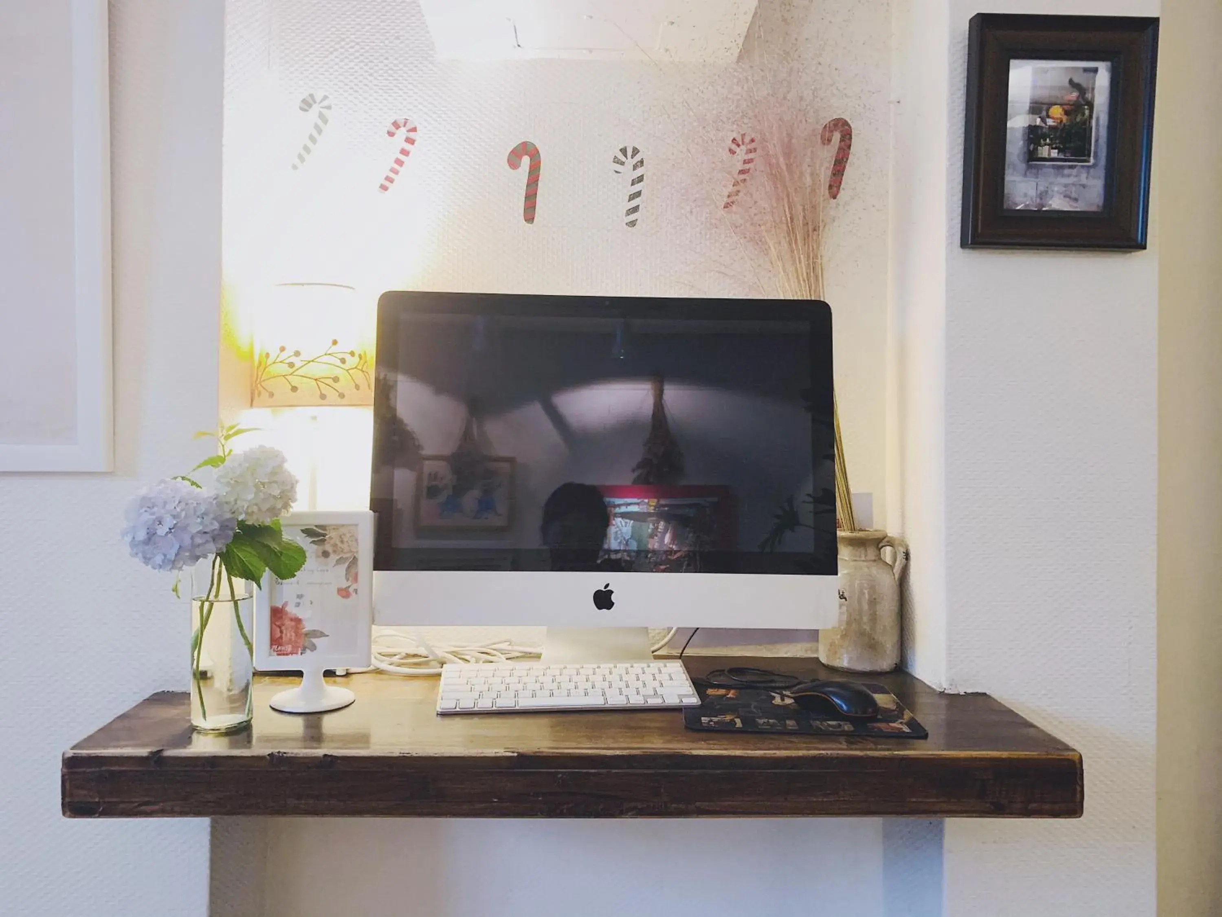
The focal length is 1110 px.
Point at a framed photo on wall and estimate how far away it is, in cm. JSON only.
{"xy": [1058, 131], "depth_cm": 126.2}
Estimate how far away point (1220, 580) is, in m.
1.423
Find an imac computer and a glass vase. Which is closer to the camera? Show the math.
Imac computer: at (601, 465), depth: about 128.0 cm
Glass vase: at (220, 649), depth: about 113.9 cm
Depths: 113.9 < 128.0
Answer: glass vase
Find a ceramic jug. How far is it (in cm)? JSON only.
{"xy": [865, 604], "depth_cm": 135.0}
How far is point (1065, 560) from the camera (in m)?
1.256
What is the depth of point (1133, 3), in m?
1.263
